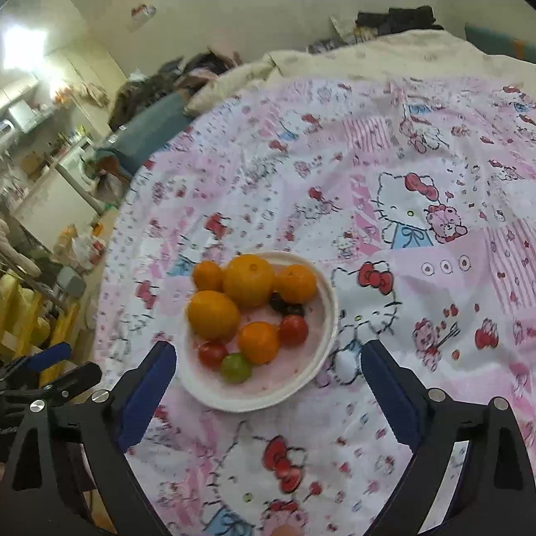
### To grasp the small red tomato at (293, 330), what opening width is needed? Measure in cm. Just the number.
2.9

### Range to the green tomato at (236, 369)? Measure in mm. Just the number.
243

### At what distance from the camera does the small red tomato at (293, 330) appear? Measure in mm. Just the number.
246

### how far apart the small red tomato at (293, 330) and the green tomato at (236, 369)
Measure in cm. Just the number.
7.0

